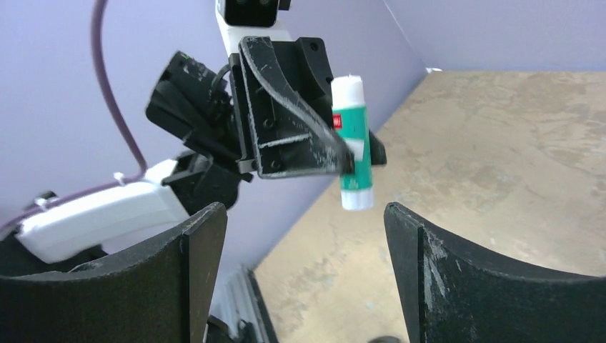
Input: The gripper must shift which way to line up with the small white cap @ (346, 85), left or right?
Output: Aligning the TCP with the small white cap @ (346, 85) requires a shift to the right.
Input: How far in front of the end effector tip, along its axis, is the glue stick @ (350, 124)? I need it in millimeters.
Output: The along-axis distance from the fingertips to the glue stick @ (350, 124) works out to 55 millimeters.
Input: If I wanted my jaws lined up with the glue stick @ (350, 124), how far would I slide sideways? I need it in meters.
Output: I need to move sideways to line up with the glue stick @ (350, 124), and the move is 0.025 meters right.
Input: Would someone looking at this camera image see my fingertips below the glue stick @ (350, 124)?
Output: Yes.
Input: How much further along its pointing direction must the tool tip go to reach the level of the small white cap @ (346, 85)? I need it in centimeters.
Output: The axial distance from the jaws to the small white cap @ (346, 85) is 6.8 centimeters.
